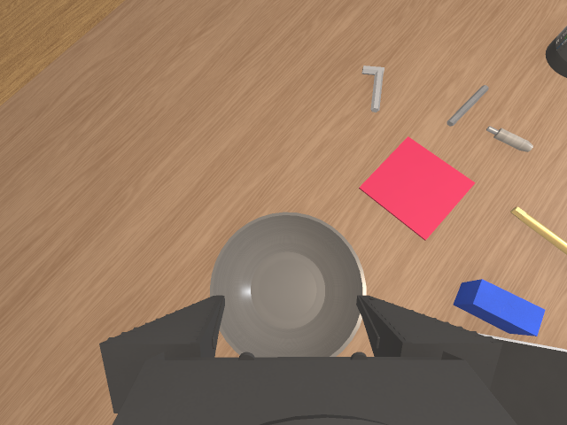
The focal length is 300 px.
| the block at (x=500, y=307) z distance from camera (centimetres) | 25.7 |
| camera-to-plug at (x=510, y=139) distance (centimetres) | 33.1 |
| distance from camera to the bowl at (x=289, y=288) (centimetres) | 29.7 |
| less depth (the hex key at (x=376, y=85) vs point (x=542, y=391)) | point (x=542, y=391) |
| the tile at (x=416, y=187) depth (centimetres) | 32.6 |
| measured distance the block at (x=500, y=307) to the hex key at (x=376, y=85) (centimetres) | 26.0 |
